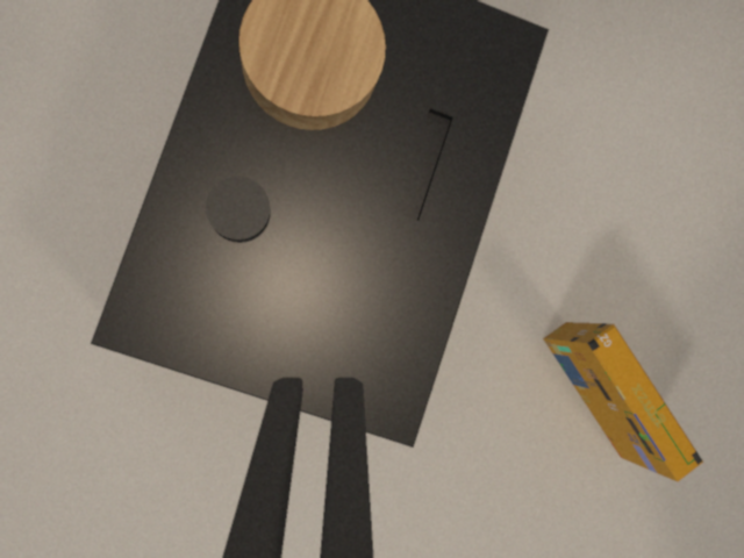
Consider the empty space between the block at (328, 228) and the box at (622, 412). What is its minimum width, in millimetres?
45 millimetres
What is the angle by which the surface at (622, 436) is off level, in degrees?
90°
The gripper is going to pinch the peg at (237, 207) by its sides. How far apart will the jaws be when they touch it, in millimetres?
17 millimetres
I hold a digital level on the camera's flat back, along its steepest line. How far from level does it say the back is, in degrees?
8°
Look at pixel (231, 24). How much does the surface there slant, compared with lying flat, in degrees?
0°
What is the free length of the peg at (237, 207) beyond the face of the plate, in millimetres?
9 millimetres
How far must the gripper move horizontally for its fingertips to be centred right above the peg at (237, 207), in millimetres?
44 millimetres
